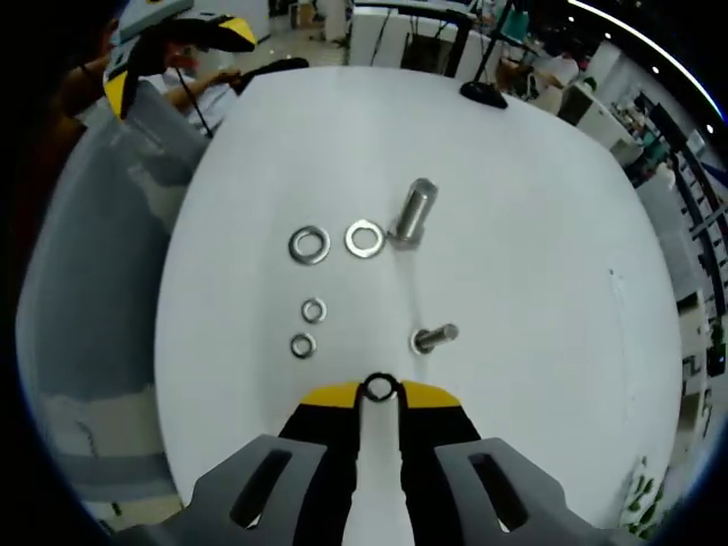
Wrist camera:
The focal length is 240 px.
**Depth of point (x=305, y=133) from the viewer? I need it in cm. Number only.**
25.6

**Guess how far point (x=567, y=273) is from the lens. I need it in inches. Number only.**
8.7

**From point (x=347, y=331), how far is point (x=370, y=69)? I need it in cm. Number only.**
49.9

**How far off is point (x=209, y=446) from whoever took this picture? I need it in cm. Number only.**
12.7

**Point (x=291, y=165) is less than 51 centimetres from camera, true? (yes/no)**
Yes.

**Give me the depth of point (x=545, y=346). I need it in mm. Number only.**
187

